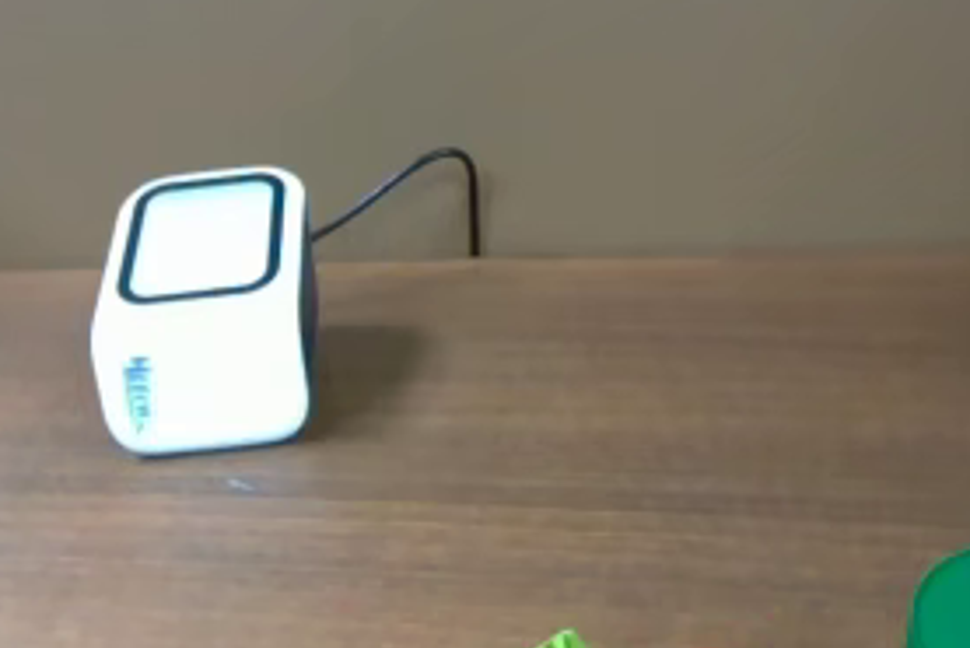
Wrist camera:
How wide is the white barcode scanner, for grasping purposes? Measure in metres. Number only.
0.093
